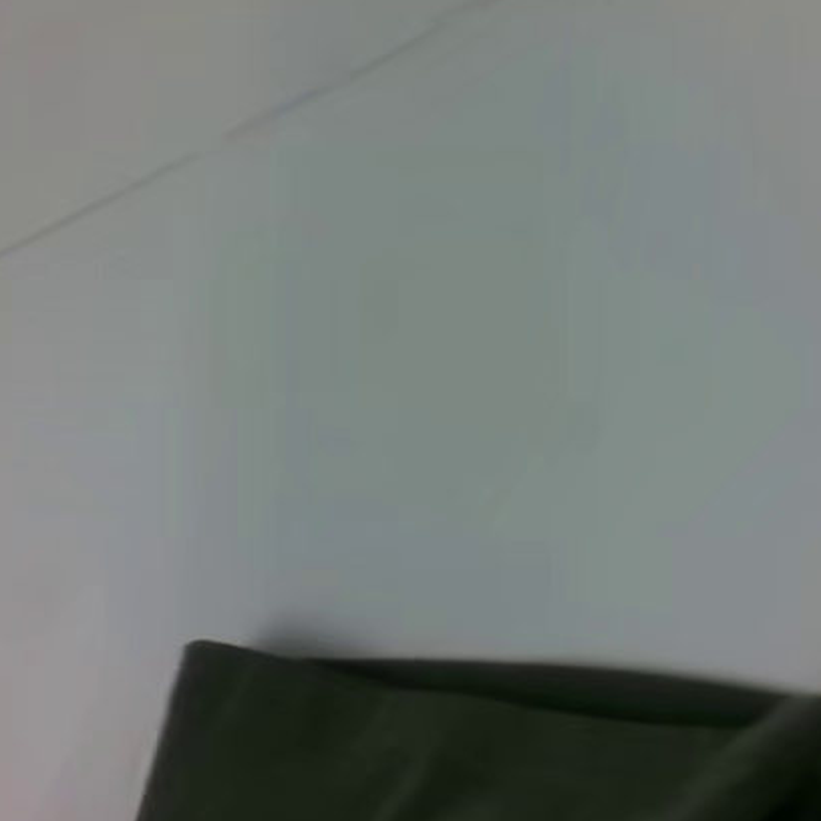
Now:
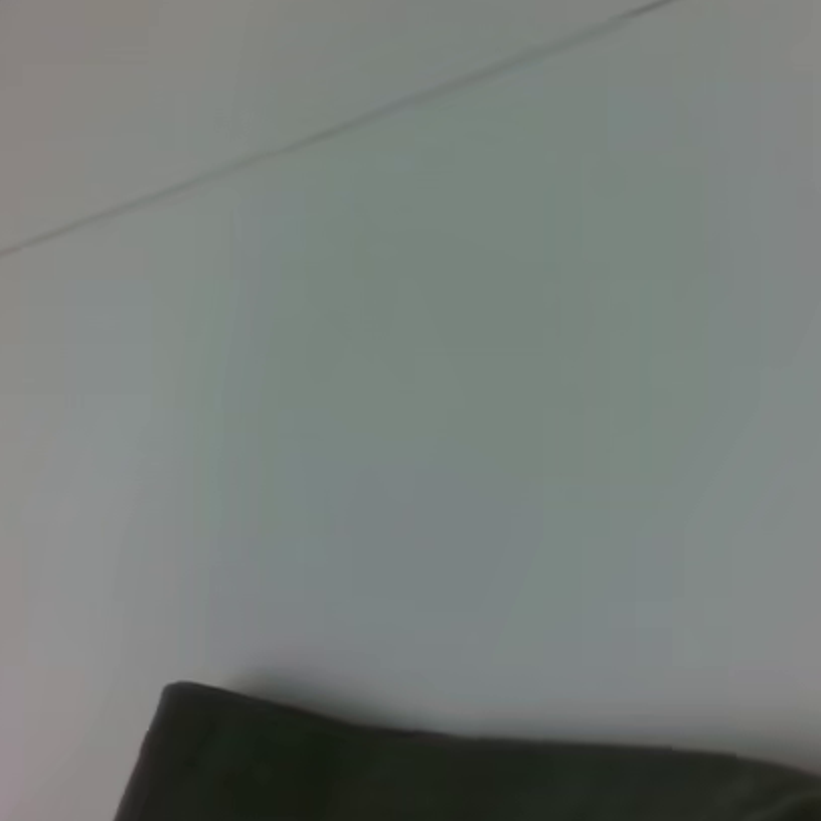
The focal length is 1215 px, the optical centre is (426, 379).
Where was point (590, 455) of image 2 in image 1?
[556, 398]
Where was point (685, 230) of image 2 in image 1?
[630, 177]
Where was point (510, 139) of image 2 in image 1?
[468, 101]
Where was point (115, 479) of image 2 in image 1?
[136, 457]
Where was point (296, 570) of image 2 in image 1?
[303, 528]
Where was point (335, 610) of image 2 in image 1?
[340, 562]
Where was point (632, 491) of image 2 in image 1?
[595, 429]
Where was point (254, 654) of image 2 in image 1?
[271, 610]
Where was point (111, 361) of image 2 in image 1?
[123, 345]
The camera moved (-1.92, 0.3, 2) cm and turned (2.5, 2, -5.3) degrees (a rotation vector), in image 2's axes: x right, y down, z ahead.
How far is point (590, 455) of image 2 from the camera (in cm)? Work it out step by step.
In image 1: (556, 398)
Lens distortion: small
Corrected for the turn = (556, 398) rotated by (-2.5, -2, 5.3) degrees = (509, 461)
Disparity in x = 509 − 590 = -81 px
Pixels from centre = 509 − 426 = 83 px
Depth = (focal length × move right − pixels from centre × move ahead) / disparity = (1215 × (-1.92) − 83 × 2) / (-81) = (-2332.8 − 166) / (-81) = -2498.8 / (-81) = 30.8 cm
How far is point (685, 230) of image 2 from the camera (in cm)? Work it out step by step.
In image 1: (630, 177)
Lens distortion: small
Corrected for the turn = (630, 177) rotated by (-2.5, -2, 5.3) degrees = (601, 249)
Disparity in x = 601 − 685 = -84 px
Pixels from centre = 601 − 426 = 175 px
Depth = (focal length × move right − pixels from centre × move ahead) / disparity = (1215 × (-1.92) − 175 × 2) / (-84) = (-2332.8 − 350) / (-84) = -2682.8 / (-84) = 31.9 cm
